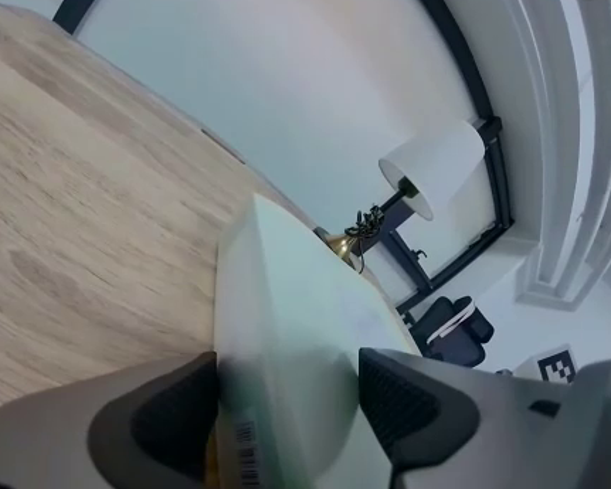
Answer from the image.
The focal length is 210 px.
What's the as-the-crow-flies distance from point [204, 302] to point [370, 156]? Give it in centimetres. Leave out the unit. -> 94.9
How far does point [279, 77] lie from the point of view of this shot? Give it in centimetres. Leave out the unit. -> 64.7
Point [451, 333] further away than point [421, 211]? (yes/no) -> yes
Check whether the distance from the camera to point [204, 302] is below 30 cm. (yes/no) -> yes
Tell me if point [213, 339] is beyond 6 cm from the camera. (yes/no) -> yes
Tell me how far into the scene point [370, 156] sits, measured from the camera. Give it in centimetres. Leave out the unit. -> 89.9
